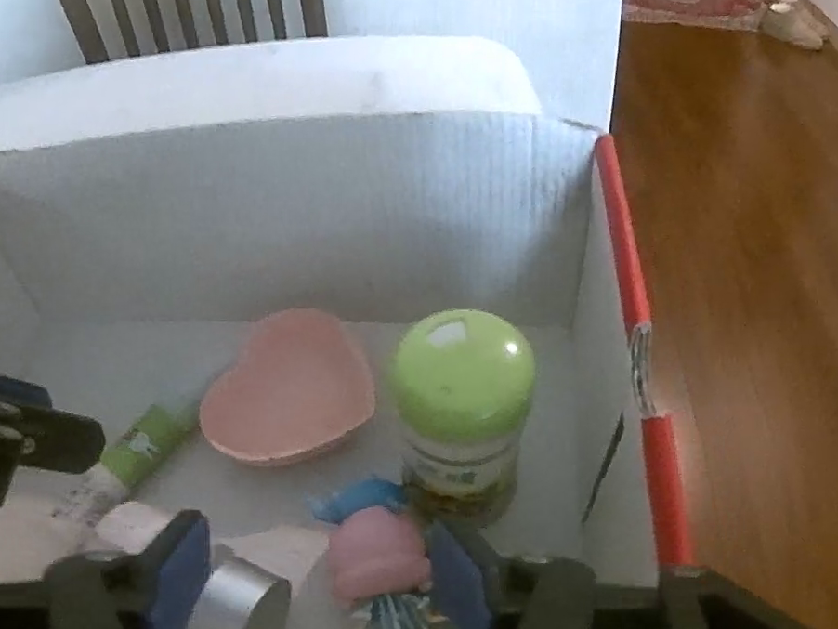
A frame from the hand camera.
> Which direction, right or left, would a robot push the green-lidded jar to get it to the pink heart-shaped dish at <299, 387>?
left
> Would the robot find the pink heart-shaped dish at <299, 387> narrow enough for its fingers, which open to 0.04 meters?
nope
